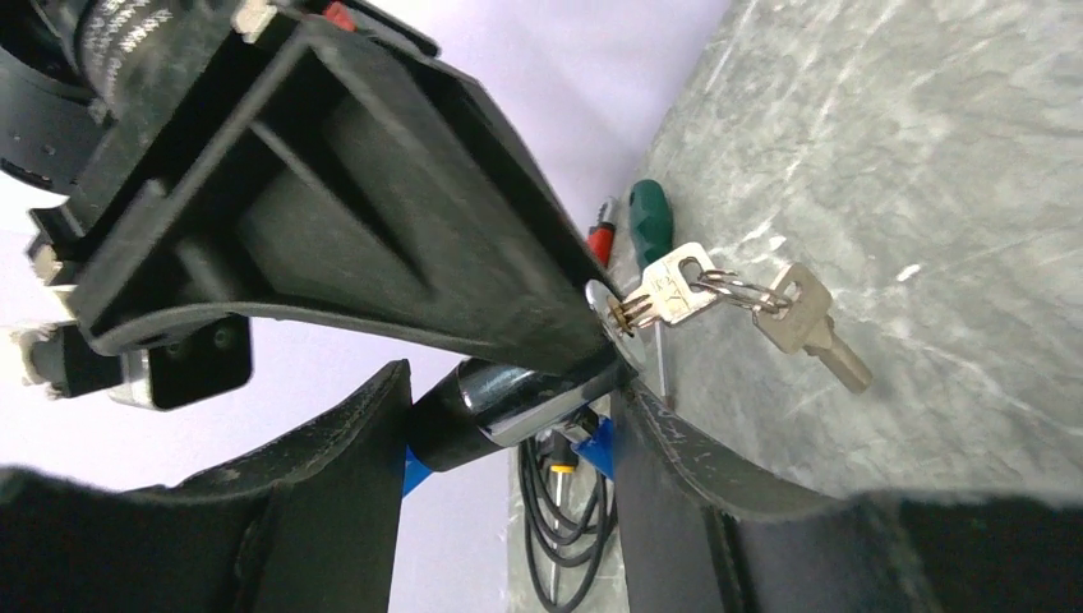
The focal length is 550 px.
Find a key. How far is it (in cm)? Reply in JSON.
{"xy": [663, 299], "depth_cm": 12.7}
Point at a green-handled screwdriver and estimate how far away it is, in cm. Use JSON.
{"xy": [651, 216], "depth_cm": 35.6}
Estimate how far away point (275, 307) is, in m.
0.124
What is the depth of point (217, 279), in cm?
12.5
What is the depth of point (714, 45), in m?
0.373
